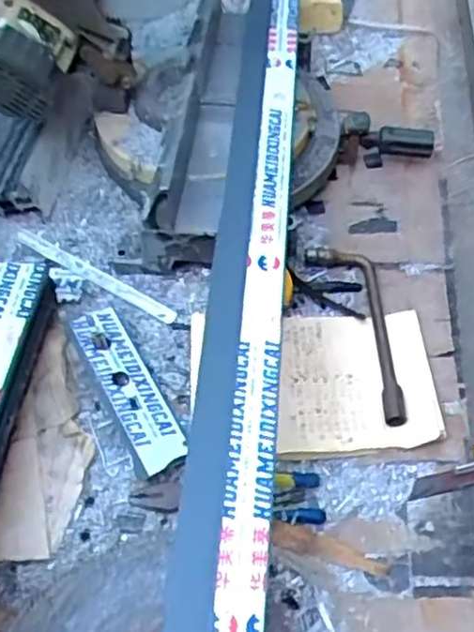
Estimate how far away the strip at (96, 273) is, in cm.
86.4
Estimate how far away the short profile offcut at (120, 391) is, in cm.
76.3
